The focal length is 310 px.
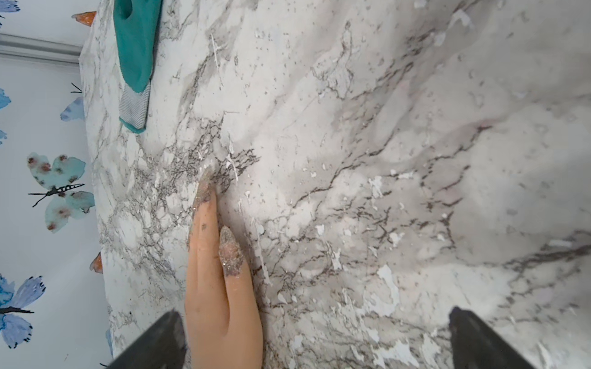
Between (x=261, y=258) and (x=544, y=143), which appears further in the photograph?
(x=261, y=258)

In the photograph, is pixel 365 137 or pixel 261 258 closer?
pixel 365 137

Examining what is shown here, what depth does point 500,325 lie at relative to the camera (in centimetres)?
12.3

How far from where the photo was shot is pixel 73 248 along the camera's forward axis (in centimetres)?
64.5

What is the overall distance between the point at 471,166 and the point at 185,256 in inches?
11.69

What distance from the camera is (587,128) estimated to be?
95mm

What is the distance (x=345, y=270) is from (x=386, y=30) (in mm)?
122

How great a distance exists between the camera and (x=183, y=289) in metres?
0.348

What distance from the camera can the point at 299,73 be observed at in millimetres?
187

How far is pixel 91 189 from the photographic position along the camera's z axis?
67.1 centimetres

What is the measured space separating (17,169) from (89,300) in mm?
274

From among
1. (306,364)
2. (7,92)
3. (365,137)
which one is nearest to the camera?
(365,137)

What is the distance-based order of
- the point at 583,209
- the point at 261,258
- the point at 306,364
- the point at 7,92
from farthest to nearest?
1. the point at 7,92
2. the point at 261,258
3. the point at 306,364
4. the point at 583,209

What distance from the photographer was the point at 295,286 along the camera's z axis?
21.1cm

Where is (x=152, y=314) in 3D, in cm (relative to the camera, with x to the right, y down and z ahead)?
(-18.9, 15.9, 43.0)

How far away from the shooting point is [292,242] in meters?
0.209

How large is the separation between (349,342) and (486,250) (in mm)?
96

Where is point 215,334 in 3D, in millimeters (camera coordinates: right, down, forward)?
(-55, 97, 227)

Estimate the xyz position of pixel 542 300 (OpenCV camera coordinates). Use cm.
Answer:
(9.1, 3.9, 11.1)

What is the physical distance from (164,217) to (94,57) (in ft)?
1.203

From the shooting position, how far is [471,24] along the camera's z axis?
4.54 inches

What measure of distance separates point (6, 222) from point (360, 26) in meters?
0.720
